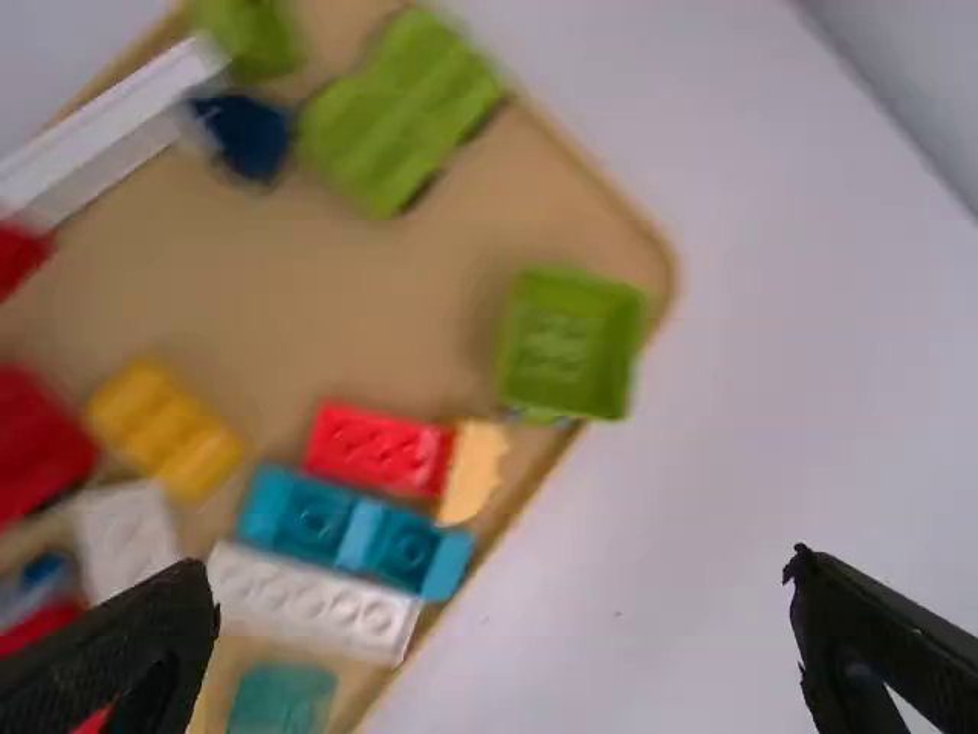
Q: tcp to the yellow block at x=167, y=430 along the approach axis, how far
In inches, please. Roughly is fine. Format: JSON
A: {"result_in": 6}
